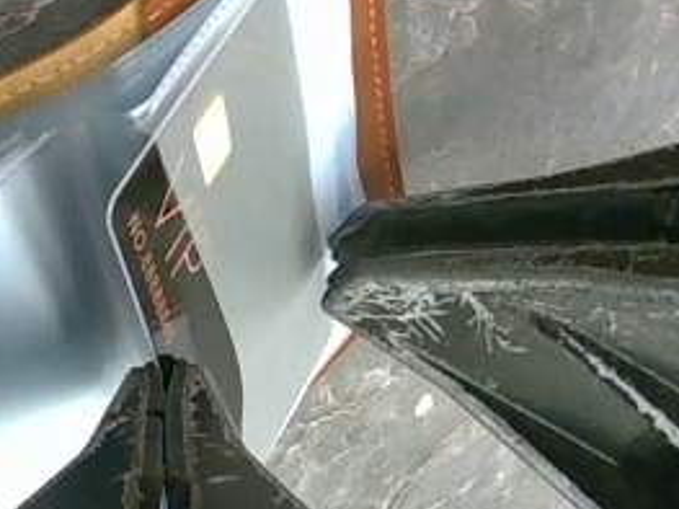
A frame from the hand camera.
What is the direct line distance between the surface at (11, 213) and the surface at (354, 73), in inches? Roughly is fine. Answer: 3 inches
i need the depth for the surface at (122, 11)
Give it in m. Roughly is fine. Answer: 0.14 metres
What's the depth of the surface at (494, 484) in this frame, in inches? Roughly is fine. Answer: 13 inches
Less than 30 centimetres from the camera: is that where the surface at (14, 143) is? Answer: yes
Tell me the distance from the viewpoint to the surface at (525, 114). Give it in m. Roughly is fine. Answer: 0.26 metres
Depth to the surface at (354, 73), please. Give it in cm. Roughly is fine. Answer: 19 centimetres
